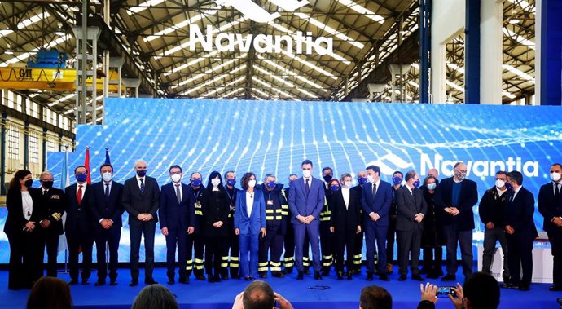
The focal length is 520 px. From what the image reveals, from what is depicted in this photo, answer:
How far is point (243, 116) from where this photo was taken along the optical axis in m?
8.20

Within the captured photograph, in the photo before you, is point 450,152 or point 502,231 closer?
point 502,231

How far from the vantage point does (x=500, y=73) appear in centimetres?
1152

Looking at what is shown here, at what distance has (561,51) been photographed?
9.51 metres

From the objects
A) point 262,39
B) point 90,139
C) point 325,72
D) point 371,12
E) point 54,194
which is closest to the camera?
point 54,194

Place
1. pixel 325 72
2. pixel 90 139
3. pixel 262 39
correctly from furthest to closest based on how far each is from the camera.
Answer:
pixel 325 72 → pixel 262 39 → pixel 90 139

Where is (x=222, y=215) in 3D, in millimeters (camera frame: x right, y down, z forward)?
(-755, 791, 6770)

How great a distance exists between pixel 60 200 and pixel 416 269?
466cm

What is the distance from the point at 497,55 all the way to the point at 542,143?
11.6 ft

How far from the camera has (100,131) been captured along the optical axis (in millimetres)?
7777

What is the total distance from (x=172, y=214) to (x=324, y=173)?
91.4 inches

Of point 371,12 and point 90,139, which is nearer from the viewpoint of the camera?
point 90,139

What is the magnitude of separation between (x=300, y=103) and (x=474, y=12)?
603cm

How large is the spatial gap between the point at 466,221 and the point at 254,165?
320 cm

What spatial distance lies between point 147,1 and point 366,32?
7643mm

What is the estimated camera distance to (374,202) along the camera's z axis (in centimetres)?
700

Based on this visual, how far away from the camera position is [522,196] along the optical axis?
6.45m

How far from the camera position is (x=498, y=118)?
8523mm

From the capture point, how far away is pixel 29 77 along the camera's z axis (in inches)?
606

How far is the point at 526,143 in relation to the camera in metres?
8.53

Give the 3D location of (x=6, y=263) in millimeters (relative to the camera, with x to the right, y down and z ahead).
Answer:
(-3981, 1585, 7590)

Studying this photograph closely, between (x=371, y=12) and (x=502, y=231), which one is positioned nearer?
(x=502, y=231)

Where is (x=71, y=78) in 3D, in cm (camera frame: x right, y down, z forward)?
(-610, -220, 1519)
